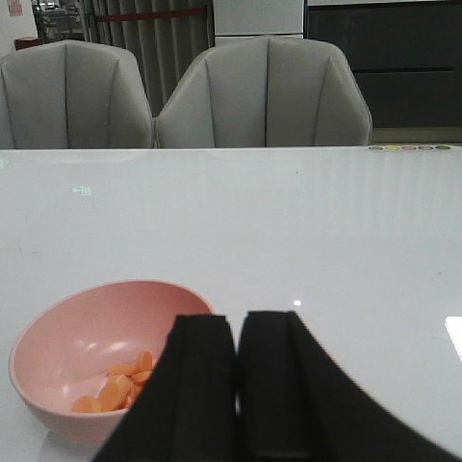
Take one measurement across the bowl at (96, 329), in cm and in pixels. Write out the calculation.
True size ≈ 13.4 cm
Opposite edges: (37, 417), (151, 280)
Apparent size = √((151 − 37)² + (417 − 280)²) = 178 px
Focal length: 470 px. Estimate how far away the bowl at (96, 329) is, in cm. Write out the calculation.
Distance = focal length × true size ÷ apparent size = 470 × 13.4 ÷ 178 = 35.4 cm
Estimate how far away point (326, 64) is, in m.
1.042
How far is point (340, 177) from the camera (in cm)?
71.1
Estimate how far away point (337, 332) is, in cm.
40.2
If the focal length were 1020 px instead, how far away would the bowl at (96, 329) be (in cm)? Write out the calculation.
Distance = focal length × true size ÷ apparent size = 1020 × 13.4 ÷ 178 = 76.8 cm
